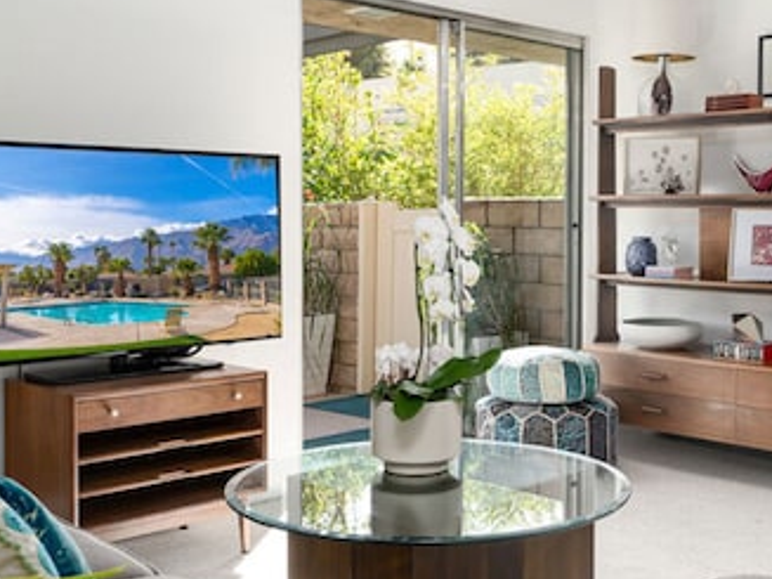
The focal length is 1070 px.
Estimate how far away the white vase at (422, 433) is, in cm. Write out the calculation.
Edges: (370, 436), (463, 436)
Physical size ~ 23.1 cm
Apparent size = 463 - 370 = 93 px
Depth = focal length * physical size / apparent size = 1070 * 23.1 / 93 = 265.8 cm
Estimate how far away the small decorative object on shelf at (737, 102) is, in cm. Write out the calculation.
Edges: (704, 104), (763, 100)
Physical size ~ 26.2 cm
Apparent size = sqrt((763 - 704)**2 + (104 - 100)**2) = 59 px
Depth = focal length * physical size / apparent size = 1070 * 26.2 / 59 = 475.2 cm
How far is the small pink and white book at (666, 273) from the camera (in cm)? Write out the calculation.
Edges: (644, 272), (695, 273)
Physical size ~ 24.5 cm
Apparent size = sqrt((695 - 644)**2 + (273 - 272)**2) = 51 px
Depth = focal length * physical size / apparent size = 1070 * 24.5 / 51 = 514.0 cm
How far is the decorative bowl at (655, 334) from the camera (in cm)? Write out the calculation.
Edges: (619, 334), (701, 334)
Physical size ~ 38.2 cm
Apparent size = 701 - 619 = 82 px
Depth = focal length * physical size / apparent size = 1070 * 38.2 / 82 = 498.5 cm
